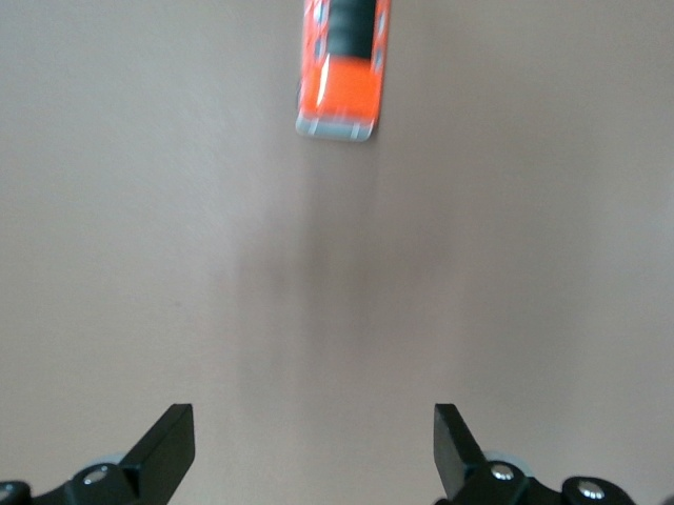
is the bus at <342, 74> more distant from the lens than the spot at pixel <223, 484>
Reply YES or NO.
NO.

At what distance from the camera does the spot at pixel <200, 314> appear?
0.283 m.

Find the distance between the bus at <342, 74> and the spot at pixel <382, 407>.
0.238 m.

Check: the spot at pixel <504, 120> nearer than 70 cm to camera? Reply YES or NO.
YES.

